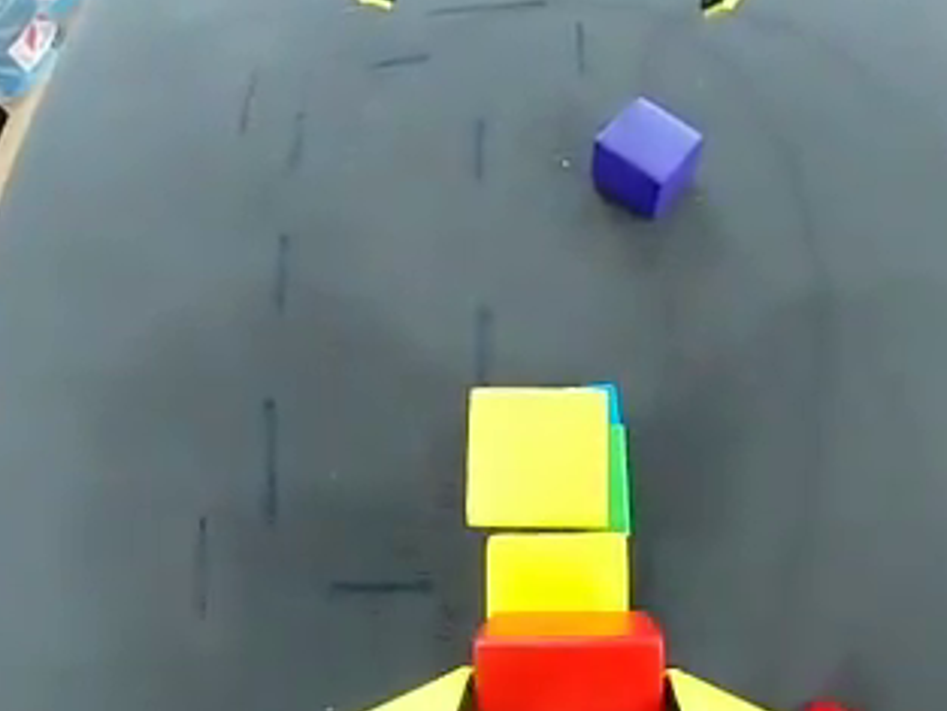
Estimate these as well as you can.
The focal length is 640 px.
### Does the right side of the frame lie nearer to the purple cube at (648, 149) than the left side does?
Yes.

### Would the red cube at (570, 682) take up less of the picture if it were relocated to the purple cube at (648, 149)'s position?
Yes.

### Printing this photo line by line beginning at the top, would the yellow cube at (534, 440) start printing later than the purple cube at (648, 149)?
Yes.

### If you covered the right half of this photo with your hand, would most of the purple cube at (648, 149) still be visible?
No.

